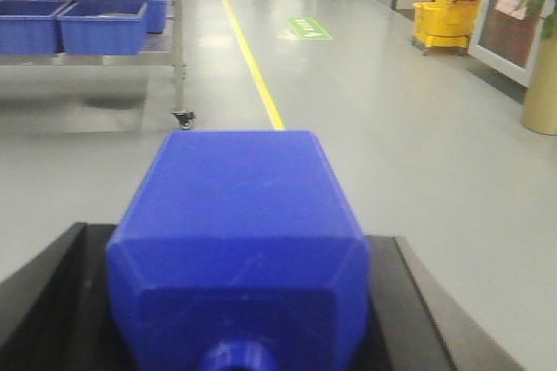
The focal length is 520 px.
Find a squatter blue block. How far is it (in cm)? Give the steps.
Pixel: (240, 250)
Endpoints: (109, 279), (368, 279)
Apparent size = 368 − 109 = 259 px
Actual size ≈ 4.3 cm
Depth = focal length × actual size ÷ apparent size = 520 × 4.3 ÷ 259 = 8.6 cm
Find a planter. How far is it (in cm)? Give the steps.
Pixel: (547, 114)
Endpoints: (546, 39), (546, 134)
Apparent size = 134 − 39 = 95 px
Actual size ≈ 46.9 cm
Depth = focal length × actual size ÷ apparent size = 520 × 46.9 ÷ 95 = 256.7 cm
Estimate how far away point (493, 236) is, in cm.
182.0
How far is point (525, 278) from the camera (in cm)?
162.1
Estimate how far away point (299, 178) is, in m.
0.11
